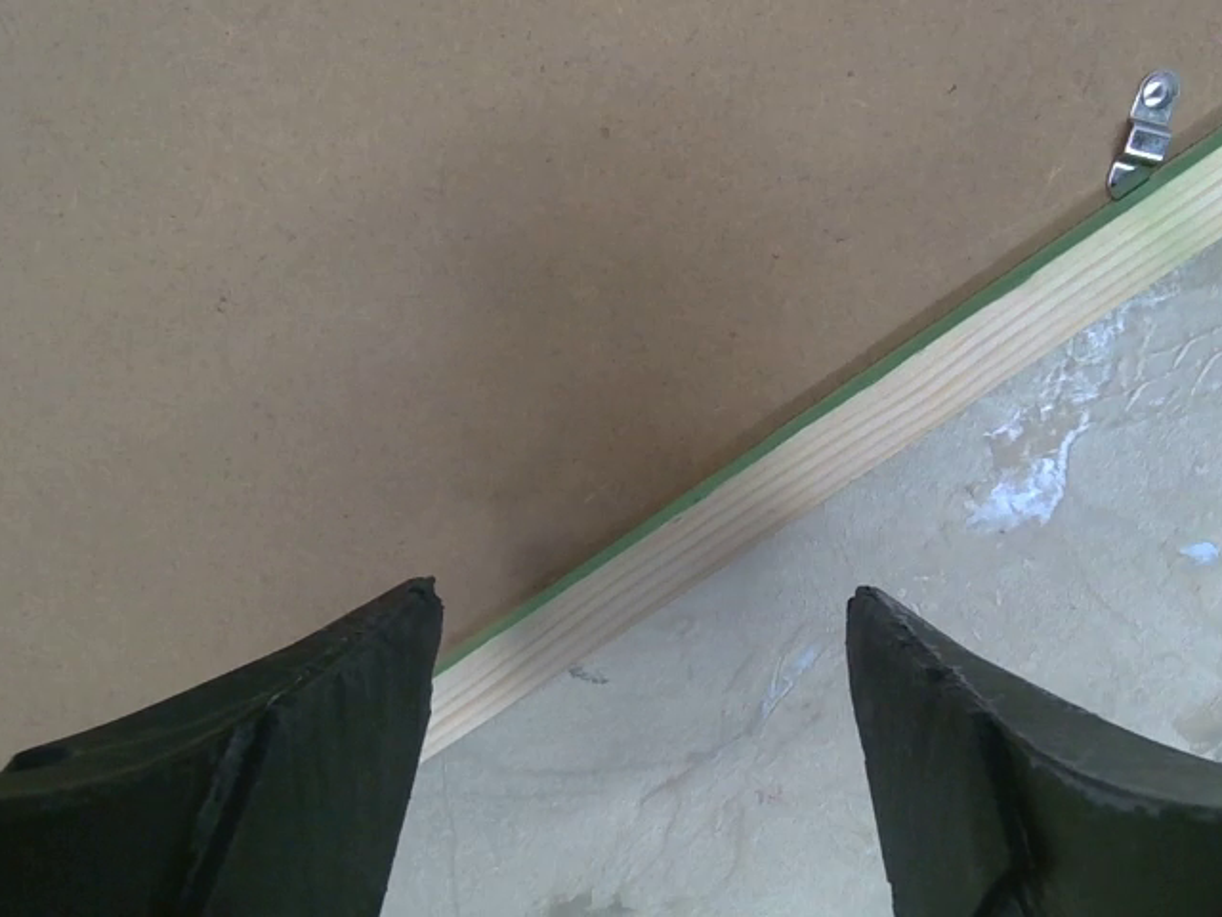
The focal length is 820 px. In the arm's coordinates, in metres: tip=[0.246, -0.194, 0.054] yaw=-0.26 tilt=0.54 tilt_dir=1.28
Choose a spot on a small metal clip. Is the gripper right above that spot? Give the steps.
Small metal clip: at (1144, 153)
Spot straight below the gripper: (647, 542)
Gap right in the picture ≈ 0.093 m
Gap up in the picture ≈ 0.079 m
Picture right, in the arm's axes = (cos(yaw), sin(yaw)) = (cos(-0.26), sin(-0.26)) = (0.966, -0.257)
Picture up, in the arm's axes = (-sin(yaw), cos(yaw)) = (0.257, 0.966)
Move = gap right × picture right + gap up × picture up = 0.093 × (0.966, -0.257) + 0.079 × (0.257, 0.966) = (0.110, 0.052) m
Target = tip + move = (0.246, -0.194) + (0.110, 0.052) = (0.356, -0.142) m
Length of the move = √(0.110² + 0.052²) = 0.122 m
Lined up (within 0.02 m)? 0.122 ≥ 0.02, so no
